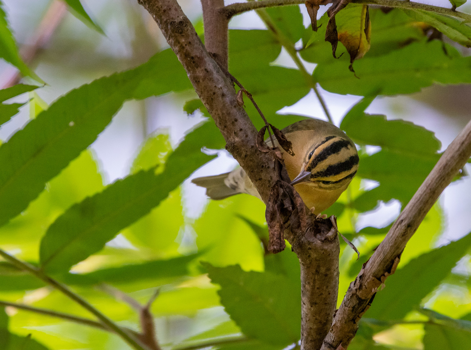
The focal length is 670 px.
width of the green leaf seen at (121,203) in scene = 2.4 cm
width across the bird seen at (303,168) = 5.4 cm
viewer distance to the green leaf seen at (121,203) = 38.1 cm
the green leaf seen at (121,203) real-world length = 12.5 cm
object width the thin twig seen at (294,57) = 0.4 cm
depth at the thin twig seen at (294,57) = 39.9 cm
